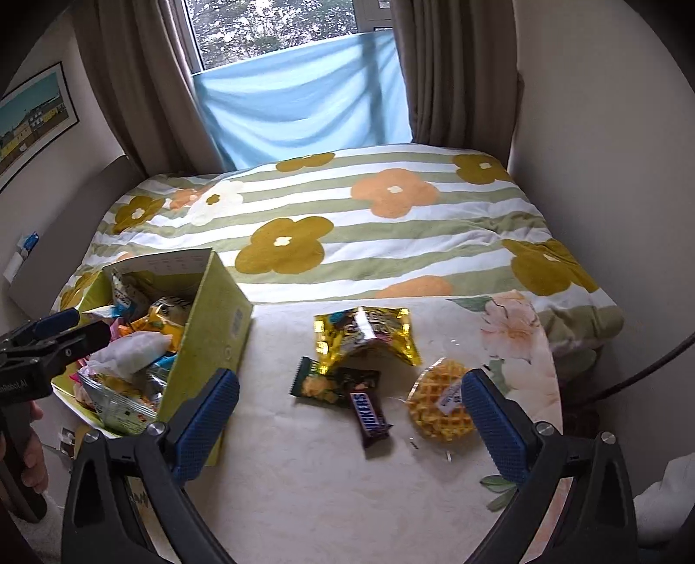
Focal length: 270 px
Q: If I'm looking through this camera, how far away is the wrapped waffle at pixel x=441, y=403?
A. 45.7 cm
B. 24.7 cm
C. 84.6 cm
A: B.
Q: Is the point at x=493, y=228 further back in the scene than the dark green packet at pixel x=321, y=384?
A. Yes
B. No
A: A.
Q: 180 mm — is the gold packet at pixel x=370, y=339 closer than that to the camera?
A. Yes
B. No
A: B.
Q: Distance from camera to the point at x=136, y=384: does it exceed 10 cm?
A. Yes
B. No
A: A.
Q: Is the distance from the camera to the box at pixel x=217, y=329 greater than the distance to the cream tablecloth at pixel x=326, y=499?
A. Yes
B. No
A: A.
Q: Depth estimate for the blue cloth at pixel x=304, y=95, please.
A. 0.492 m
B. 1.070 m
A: B.
